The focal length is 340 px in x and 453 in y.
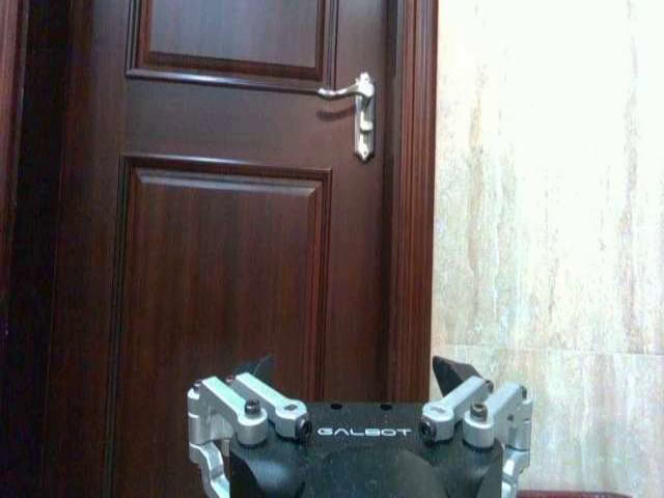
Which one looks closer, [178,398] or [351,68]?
[178,398]

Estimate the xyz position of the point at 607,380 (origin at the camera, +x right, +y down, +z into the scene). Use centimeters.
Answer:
(52.8, 18.3, 65.2)

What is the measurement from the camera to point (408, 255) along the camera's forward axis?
62.5 centimetres

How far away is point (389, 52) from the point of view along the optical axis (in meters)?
0.73

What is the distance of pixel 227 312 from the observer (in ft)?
2.31

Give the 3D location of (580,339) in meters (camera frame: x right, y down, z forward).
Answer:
(0.476, 0.125, 0.652)

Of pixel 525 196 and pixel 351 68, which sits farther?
pixel 351 68

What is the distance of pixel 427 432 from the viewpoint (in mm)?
132

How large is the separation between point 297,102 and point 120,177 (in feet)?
1.26

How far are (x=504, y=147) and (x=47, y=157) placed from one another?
88.5cm

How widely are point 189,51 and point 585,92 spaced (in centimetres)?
82.2

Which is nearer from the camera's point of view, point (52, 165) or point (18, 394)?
point (18, 394)

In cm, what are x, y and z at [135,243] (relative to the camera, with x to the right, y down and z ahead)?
(-41.1, -1.7, 69.6)

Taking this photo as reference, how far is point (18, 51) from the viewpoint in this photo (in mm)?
590

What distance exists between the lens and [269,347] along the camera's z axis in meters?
0.71

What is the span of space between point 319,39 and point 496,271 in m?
0.52

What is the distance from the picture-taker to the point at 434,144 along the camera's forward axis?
635 mm

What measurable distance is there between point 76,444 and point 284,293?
467 mm

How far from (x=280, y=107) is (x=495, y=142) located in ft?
1.46

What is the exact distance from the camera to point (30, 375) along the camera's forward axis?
2.065 feet

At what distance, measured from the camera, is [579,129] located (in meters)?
0.67
